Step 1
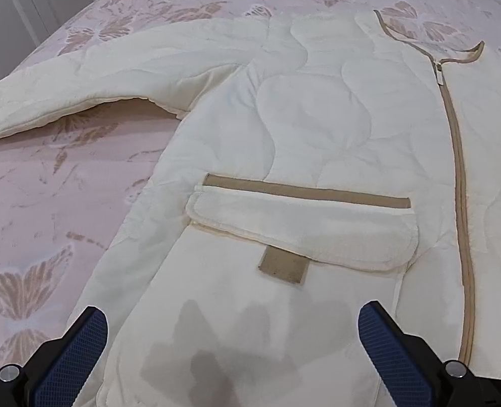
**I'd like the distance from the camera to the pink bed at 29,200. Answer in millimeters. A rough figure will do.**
245 millimeters

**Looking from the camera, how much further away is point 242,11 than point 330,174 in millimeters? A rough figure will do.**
189 millimeters

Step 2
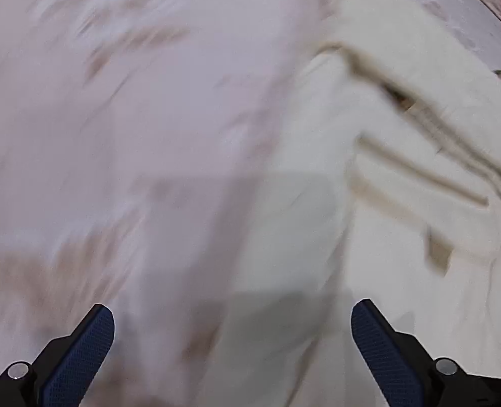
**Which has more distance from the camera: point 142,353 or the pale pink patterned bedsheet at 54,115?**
the pale pink patterned bedsheet at 54,115

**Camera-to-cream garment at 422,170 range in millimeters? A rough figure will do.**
205 millimeters

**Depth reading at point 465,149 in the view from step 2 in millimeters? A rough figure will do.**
239 millimeters

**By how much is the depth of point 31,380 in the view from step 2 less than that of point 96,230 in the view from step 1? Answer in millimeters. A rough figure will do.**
172 millimeters

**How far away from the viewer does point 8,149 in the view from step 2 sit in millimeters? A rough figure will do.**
131 millimeters

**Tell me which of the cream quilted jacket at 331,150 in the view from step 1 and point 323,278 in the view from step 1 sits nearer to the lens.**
point 323,278 in the view from step 1

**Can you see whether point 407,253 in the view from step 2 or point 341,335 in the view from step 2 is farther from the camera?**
point 407,253 in the view from step 2

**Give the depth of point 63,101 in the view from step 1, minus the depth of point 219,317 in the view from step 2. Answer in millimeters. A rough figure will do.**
114 millimeters

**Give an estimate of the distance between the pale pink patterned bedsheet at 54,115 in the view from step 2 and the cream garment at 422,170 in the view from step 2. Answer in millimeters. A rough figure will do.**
248 millimeters

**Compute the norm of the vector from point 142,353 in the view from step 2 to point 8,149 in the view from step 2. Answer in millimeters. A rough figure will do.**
130 millimeters

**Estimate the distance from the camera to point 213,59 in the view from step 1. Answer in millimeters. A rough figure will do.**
290 millimeters

